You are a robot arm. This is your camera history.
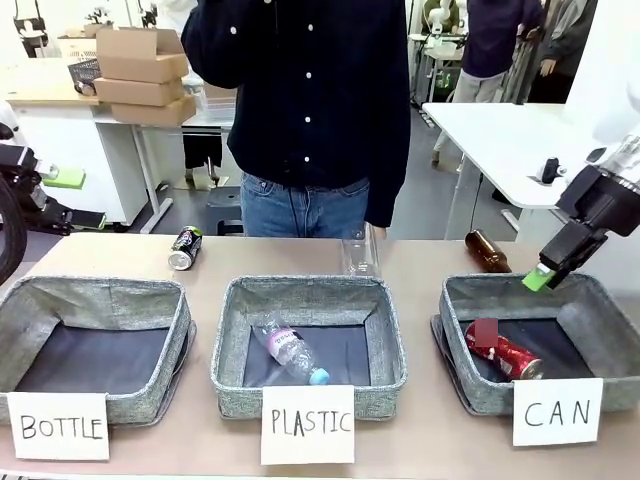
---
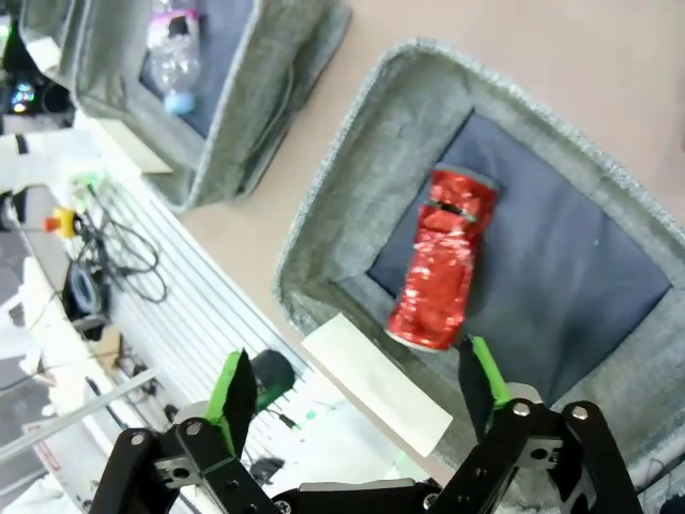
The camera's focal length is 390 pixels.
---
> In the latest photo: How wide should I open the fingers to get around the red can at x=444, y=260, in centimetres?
Maybe 4.5 centimeters.
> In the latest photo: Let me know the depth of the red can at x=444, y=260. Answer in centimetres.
It's roughly 25.0 centimeters from the lens.
